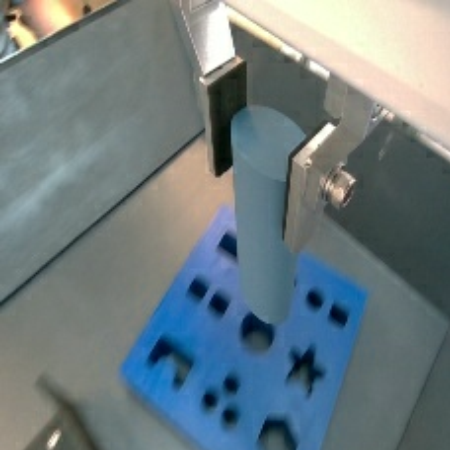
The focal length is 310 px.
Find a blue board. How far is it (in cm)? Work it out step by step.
Position in the image: (259, 399)
Opposite edges: (161, 302), (332, 408)
Apparent size = √((332 - 161)² + (408 - 302)²) = 201 px
Real size ≈ 22.9 cm
Depth = focal length · real size / apparent size = 310 · 22.9 / 201 = 35.3 cm
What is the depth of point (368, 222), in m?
0.478
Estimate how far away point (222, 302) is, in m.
0.416
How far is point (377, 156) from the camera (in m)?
0.433
